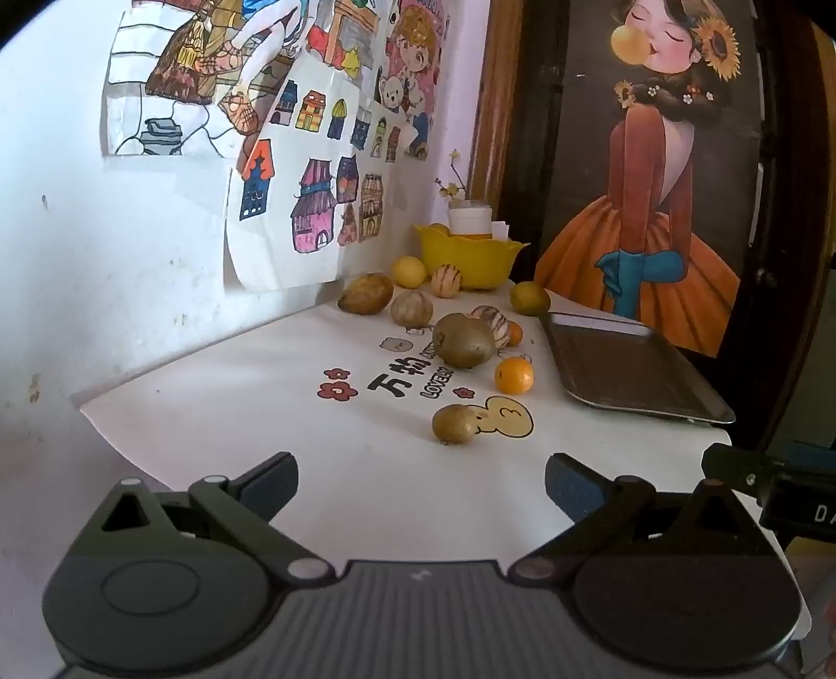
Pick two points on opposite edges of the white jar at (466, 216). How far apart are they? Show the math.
True size ≈ 8.0 cm
Edges: (447, 216), (491, 218)
Apparent size = √((491 − 447)² + (218 − 216)²) = 44 px
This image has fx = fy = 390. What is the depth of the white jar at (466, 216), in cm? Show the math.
Depth = focal length × true size ÷ apparent size = 390 × 8.0 ÷ 44 = 70.9 cm
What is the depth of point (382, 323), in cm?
47.2
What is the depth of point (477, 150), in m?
0.740
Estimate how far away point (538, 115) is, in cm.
84.8
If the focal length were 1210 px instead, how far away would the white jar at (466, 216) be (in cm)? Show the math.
Depth = focal length × true size ÷ apparent size = 1210 × 8.0 ÷ 44 = 220.0 cm
